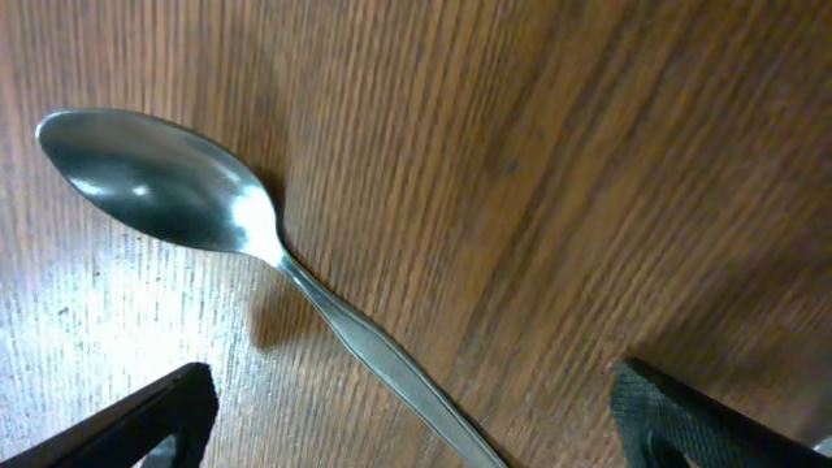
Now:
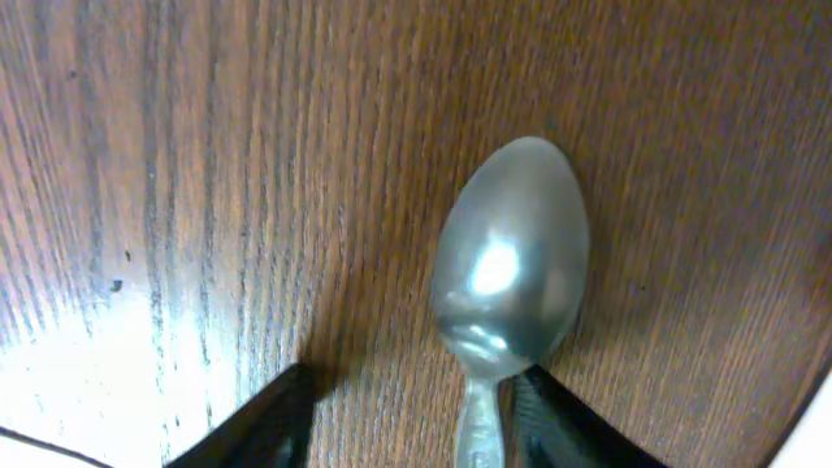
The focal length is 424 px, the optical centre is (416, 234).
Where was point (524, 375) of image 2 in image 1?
on the gripper
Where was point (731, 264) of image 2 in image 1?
out of view
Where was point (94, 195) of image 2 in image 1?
[537, 63]
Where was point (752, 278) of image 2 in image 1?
out of view
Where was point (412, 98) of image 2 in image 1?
out of view
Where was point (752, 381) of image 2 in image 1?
out of view
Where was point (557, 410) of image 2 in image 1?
on the gripper
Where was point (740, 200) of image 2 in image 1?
out of view
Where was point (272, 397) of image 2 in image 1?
on the gripper
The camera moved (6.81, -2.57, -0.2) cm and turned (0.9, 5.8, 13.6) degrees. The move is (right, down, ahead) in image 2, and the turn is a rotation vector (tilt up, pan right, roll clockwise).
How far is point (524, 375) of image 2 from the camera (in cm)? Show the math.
Match in image 1: it moves with the camera, so can't triangulate
Depth ≈ 8.8 cm
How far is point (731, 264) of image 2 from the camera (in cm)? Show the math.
Match in image 1: out of view, so can't triangulate
Depth ≈ 9.5 cm
